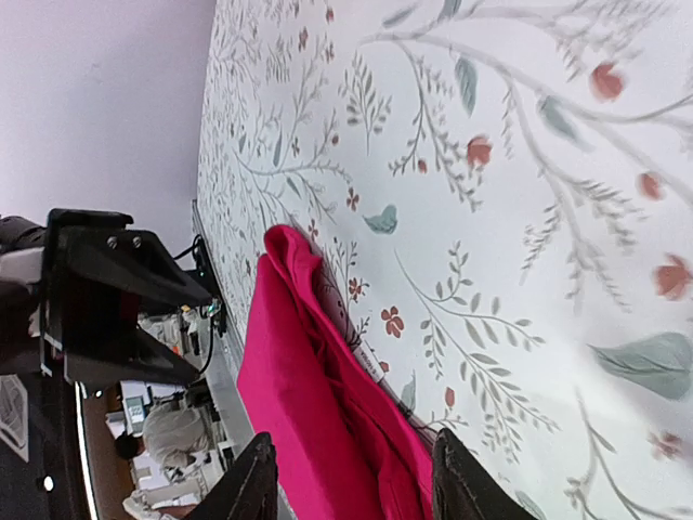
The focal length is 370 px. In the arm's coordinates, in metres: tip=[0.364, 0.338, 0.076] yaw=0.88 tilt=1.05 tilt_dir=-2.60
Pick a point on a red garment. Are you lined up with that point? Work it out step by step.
Red garment: at (354, 463)
Going straight down, the gripper lands at: (497, 380)
Error right in the image ≈ -0.075 m
Error up in the image ≈ -0.080 m
Image right, in the arm's axes = (cos(yaw), sin(yaw)) = (cos(0.88), sin(0.88)) = (0.637, 0.771)
Image up, in the arm's axes = (-sin(yaw), cos(yaw)) = (-0.771, 0.637)
Move = error right · image right + error up · image up = -0.075 · (0.637, 0.771) + (-0.080) · (-0.771, 0.637) = (0.014, -0.109) m
New position = tip + move = (0.364, 0.338) + (0.014, -0.109) = (0.378, 0.229) m
Distance to move = √(0.014² + (-0.109)²) = 0.110 m
Lined up (within 0.02 m)? 0.110 ≥ 0.02, so no
